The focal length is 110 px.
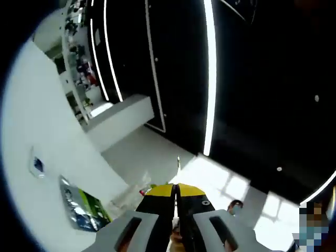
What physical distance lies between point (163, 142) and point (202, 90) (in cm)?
214.6

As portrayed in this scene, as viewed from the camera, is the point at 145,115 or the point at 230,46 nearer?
the point at 230,46

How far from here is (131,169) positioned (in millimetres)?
2858

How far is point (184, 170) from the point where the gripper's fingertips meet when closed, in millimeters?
2836

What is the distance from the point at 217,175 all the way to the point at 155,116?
2.633 metres

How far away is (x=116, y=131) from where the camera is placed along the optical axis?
105.44 inches

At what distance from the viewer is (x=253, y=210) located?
1.613 meters

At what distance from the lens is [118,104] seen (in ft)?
9.525

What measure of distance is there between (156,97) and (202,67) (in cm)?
162.9

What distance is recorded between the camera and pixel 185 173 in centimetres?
271.5

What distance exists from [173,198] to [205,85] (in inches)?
88.73

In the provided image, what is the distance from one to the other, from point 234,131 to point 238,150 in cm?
52.8

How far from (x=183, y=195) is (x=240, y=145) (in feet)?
8.396

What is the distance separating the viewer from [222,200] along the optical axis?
204.2cm

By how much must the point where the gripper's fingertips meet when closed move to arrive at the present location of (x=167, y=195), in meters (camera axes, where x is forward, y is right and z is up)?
(-0.041, -0.002, -0.002)

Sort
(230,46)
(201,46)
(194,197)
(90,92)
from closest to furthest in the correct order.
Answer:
(194,197)
(230,46)
(201,46)
(90,92)

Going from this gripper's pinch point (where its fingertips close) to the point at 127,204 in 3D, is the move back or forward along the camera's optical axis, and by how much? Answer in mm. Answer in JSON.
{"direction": "forward", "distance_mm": 139}

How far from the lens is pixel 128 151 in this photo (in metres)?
3.381

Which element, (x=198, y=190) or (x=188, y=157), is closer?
(x=198, y=190)

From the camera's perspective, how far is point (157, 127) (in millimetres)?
3982

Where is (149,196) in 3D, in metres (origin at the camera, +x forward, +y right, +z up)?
(0.080, -0.020, -0.053)

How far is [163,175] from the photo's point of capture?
2693 millimetres

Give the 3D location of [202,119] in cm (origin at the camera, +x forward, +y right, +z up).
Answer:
(254.9, 68.3, 30.2)

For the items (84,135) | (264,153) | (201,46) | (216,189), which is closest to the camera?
(84,135)

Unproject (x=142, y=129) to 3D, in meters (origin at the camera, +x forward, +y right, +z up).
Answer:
(4.283, -1.211, 0.155)

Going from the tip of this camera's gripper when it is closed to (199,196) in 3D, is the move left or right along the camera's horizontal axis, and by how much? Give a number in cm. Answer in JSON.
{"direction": "right", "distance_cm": 2.4}

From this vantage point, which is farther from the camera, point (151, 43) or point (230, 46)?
point (151, 43)
